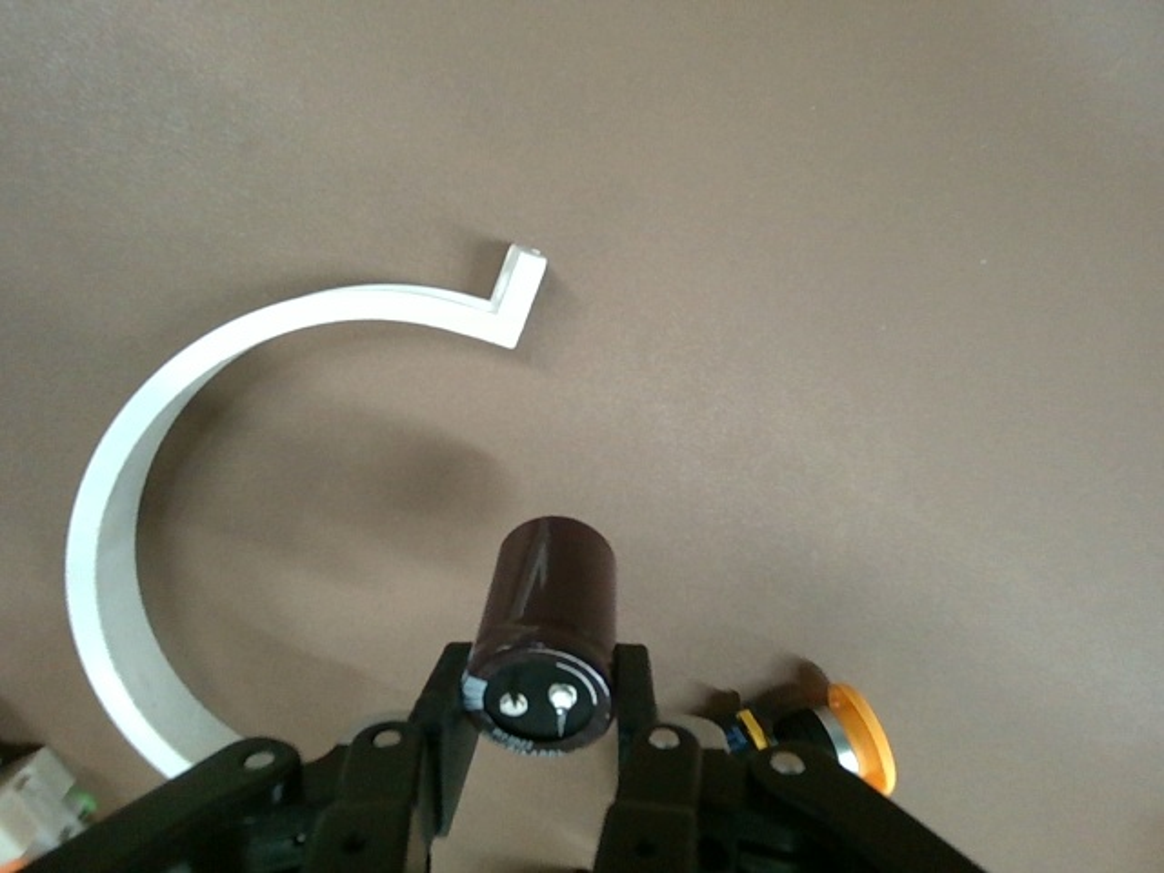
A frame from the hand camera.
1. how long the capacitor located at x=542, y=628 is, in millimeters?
Roughly 54 mm
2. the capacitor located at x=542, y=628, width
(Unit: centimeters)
Roughly 2.8 cm
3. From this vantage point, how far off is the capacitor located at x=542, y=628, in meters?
Roughly 0.136 m
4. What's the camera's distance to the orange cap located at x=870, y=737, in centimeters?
Roughly 23.6 cm
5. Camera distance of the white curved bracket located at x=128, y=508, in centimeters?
Roughly 18.3 cm
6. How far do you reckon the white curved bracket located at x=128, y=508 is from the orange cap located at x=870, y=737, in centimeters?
Roughly 23.6 cm
